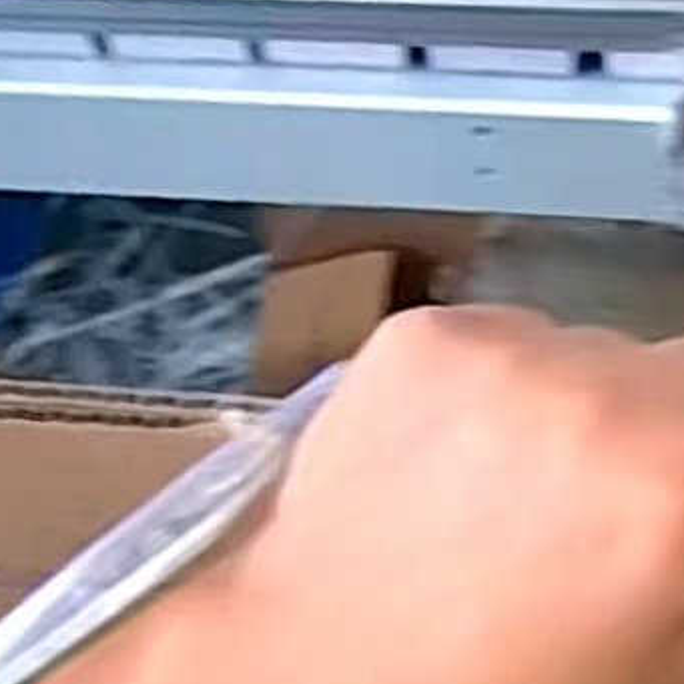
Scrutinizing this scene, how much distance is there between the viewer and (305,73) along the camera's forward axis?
60.5 cm

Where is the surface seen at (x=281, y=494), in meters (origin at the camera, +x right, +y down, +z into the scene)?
(-0.010, 0.026, 0.249)

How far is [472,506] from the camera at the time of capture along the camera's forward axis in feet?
0.717

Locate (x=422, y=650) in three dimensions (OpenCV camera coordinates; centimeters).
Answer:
(1.2, 4.7, 21.9)

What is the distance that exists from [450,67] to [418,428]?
0.388 metres

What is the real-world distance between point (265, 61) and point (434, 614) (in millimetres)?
421

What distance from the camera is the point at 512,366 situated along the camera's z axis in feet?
0.733

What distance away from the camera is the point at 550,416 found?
217 mm

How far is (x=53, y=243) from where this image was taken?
5.279 ft

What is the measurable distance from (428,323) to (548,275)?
0.776 metres

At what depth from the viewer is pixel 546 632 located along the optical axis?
0.694ft

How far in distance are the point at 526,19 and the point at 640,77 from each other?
0.053 meters

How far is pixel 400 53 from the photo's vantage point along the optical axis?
59.4 centimetres

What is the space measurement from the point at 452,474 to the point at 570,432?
20 mm

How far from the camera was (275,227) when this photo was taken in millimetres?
1220

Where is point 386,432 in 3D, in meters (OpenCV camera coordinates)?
(0.007, 0.015, 0.232)

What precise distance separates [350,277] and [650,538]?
1.025 metres

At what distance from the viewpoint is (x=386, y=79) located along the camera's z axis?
0.600m
